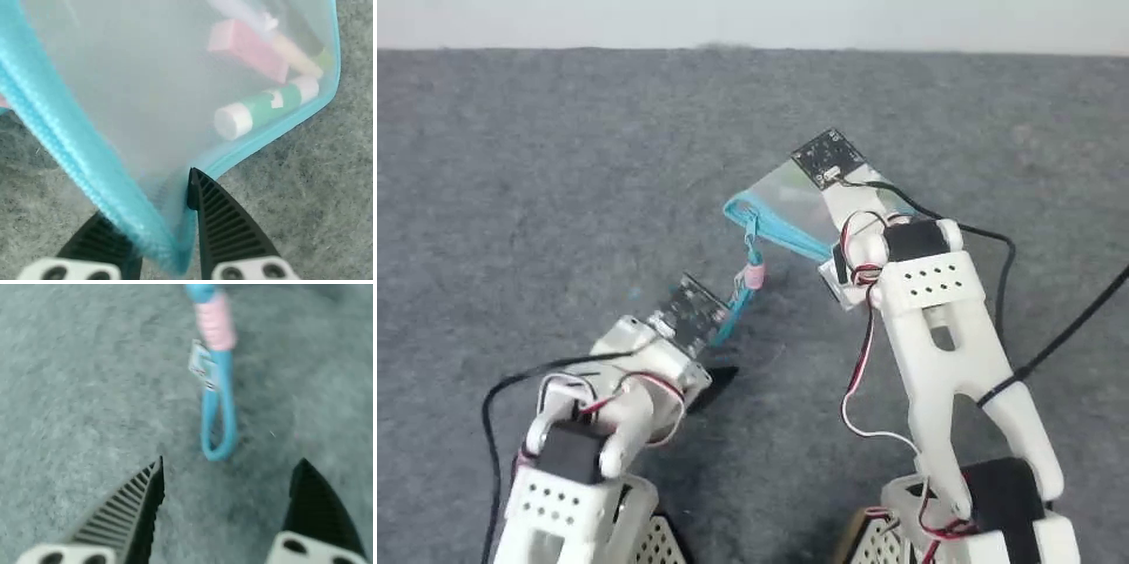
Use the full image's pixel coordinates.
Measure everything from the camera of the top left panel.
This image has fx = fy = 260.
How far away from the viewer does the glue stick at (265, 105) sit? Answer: 0.176 m.
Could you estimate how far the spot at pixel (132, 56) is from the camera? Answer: 0.160 m.
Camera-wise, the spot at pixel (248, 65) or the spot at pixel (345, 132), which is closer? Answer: The spot at pixel (248, 65).
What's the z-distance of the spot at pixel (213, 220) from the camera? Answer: 0.090 m.
